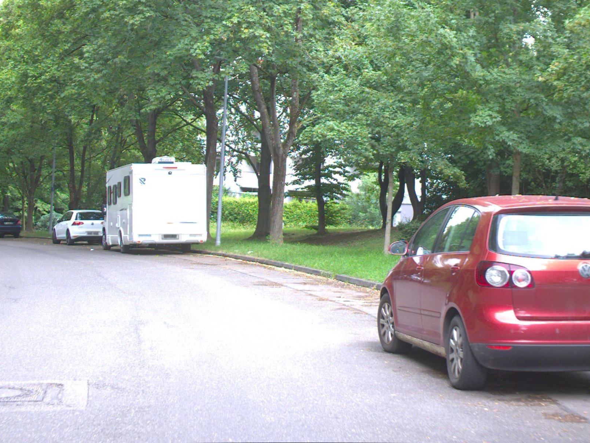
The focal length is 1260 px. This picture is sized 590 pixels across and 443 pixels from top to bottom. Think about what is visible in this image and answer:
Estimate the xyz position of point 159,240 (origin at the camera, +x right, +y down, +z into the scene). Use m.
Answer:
(-4.12, 0.56, 38.35)

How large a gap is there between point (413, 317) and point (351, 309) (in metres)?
6.14

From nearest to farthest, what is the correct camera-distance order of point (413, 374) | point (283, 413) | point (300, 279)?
point (283, 413) < point (413, 374) < point (300, 279)

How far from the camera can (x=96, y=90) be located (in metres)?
43.5

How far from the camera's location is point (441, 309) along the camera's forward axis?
10865 millimetres

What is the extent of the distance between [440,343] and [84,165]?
179ft

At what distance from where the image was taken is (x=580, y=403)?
9.55 metres

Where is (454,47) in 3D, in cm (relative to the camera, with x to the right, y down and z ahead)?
(258, -280, 2052)

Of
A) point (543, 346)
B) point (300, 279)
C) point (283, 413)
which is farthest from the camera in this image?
point (300, 279)

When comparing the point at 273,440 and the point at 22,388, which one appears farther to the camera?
the point at 22,388

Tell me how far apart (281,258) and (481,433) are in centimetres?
2337

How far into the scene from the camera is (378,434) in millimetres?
8077

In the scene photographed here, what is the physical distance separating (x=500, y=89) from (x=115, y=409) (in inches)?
547

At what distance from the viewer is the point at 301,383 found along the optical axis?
1034cm

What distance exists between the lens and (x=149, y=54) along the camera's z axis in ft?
122

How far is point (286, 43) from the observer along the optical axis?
34999 mm

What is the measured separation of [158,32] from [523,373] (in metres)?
30.4

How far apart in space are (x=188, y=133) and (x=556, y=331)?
181 ft

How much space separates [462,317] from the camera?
413 inches

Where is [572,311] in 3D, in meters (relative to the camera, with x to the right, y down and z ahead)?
(2.09, 0.67, 9.55)

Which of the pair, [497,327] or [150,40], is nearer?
[497,327]

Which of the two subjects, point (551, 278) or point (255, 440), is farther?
point (551, 278)

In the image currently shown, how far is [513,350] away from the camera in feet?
31.4
